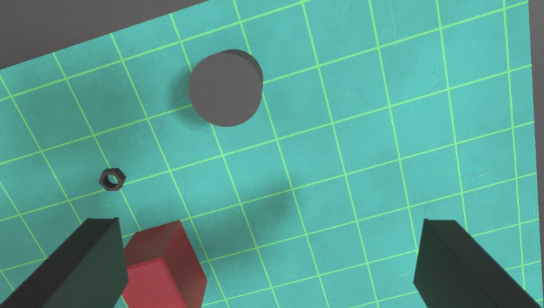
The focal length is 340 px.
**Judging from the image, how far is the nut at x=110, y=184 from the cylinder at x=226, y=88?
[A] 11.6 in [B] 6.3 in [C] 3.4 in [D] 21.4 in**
[C]

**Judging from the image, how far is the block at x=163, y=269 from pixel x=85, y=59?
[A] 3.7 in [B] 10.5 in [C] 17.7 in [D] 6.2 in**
[A]

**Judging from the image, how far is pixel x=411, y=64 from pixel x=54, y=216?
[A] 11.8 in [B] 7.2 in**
[B]

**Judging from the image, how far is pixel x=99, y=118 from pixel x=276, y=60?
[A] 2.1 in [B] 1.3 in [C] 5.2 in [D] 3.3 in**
[D]

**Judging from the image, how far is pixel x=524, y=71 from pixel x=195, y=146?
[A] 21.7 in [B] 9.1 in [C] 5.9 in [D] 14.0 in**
[C]

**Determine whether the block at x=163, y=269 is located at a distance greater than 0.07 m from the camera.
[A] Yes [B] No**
[A]

